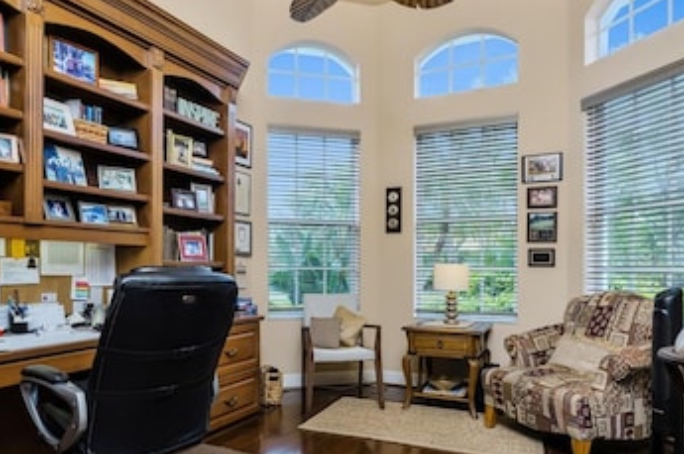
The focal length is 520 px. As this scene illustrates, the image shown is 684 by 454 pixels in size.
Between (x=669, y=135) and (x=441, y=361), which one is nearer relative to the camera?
(x=669, y=135)

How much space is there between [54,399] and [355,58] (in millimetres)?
3997

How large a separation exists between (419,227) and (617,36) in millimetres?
2061

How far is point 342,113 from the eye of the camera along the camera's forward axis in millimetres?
4870

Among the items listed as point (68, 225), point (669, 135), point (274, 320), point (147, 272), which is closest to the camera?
point (147, 272)

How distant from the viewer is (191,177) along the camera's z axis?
3.71 m

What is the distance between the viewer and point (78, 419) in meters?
1.62

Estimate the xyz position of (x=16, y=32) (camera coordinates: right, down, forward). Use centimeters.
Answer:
(-158, -93, 248)

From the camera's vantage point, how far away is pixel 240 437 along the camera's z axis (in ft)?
10.6

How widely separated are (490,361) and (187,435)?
119 inches

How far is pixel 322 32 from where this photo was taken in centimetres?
480

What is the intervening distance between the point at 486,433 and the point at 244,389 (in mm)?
1661

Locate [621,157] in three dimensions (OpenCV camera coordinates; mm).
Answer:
(1986, -478, 3936)

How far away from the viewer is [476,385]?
13.0 feet

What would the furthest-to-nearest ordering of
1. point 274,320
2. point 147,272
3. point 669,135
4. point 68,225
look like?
1. point 274,320
2. point 669,135
3. point 68,225
4. point 147,272

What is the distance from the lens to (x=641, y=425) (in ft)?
9.79

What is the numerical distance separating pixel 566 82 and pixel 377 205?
181 centimetres

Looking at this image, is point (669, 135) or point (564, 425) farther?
point (669, 135)

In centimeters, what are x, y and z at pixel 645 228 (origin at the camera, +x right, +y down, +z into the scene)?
(205, 3, 372)

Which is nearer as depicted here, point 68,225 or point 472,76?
point 68,225

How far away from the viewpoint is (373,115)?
4979mm

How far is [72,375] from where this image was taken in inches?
95.8

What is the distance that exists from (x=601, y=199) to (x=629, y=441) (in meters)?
1.75
